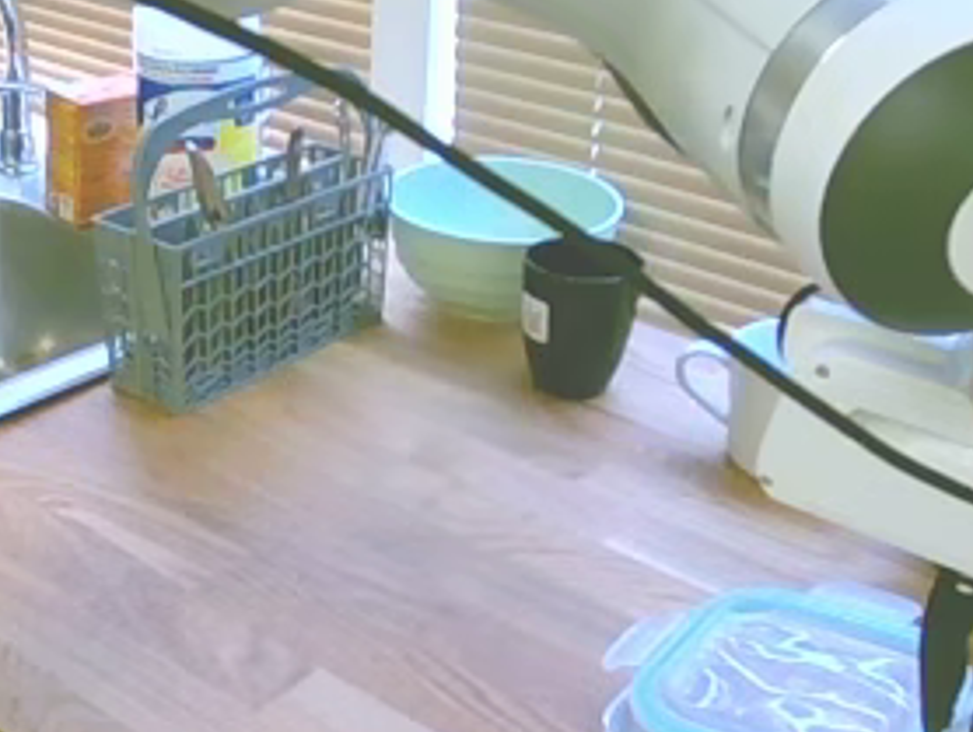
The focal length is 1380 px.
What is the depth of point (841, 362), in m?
0.49
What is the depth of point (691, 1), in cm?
41.7
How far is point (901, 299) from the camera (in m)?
0.36
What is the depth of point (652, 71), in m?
0.43
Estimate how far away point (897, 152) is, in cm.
33.6
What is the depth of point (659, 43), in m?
0.43
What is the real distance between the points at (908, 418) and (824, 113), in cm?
17.1
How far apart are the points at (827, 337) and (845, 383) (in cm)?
1.7
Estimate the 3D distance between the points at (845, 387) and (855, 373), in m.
0.007
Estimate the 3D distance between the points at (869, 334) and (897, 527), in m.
0.07
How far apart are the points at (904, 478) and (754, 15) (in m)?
0.19
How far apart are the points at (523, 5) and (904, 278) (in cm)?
14.0
